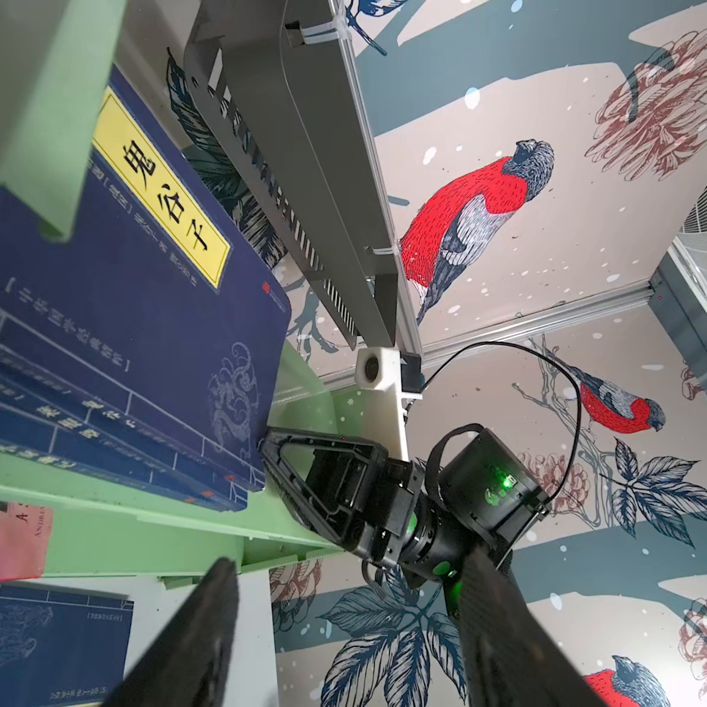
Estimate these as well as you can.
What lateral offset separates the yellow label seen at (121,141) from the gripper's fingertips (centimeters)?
In the left-right direction, the yellow label seen at (121,141) is displaced from the claw by 9.4 cm to the left.
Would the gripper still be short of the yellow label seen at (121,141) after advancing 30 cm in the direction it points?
nope
